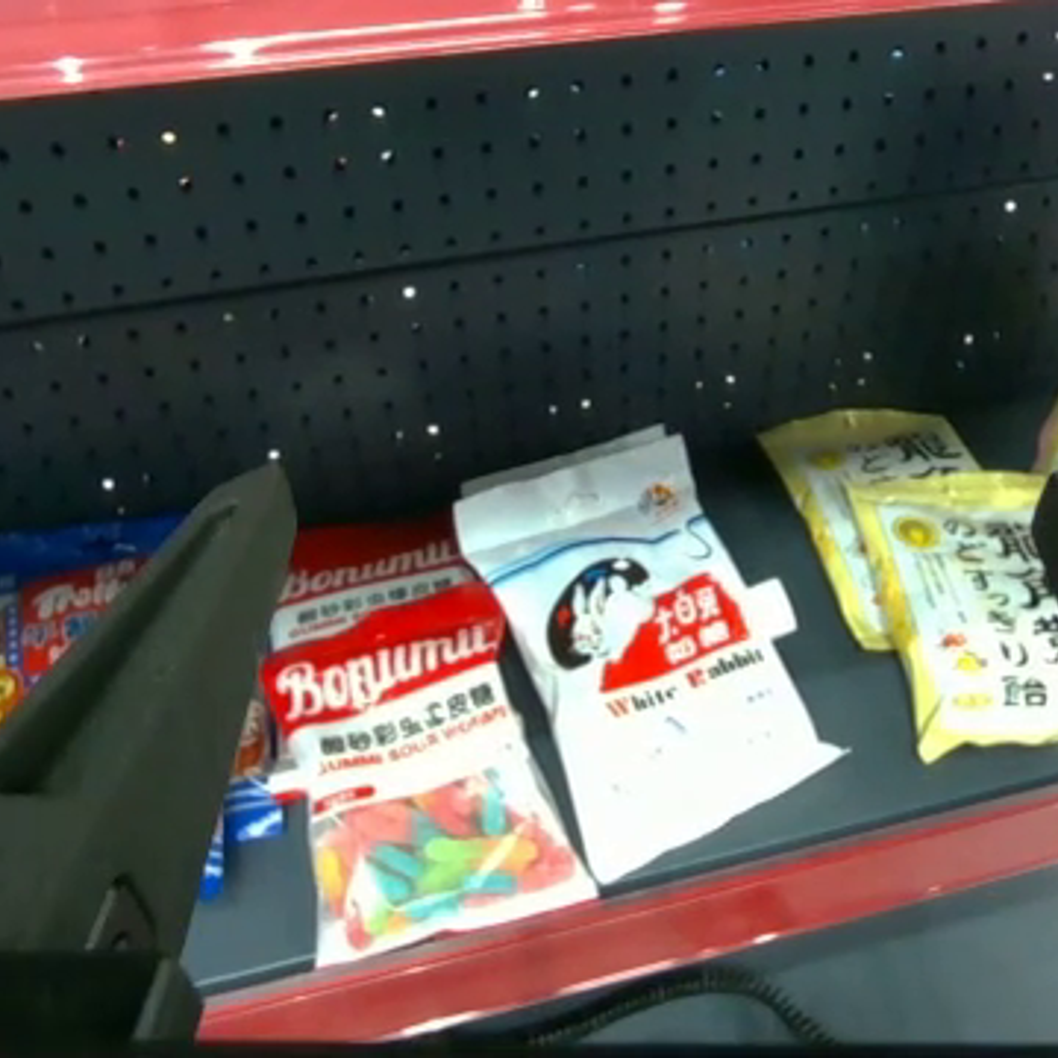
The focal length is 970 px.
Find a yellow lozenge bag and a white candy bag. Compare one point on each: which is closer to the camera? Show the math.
Yellow lozenge bag: pixel (974, 615), depth: about 52.6 cm
White candy bag: pixel (689, 739), depth: about 47.6 cm
Comparison: 47.6 < 52.6
Answer: white candy bag
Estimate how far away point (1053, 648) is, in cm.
51.6
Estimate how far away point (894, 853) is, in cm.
48.0
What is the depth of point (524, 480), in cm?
59.1
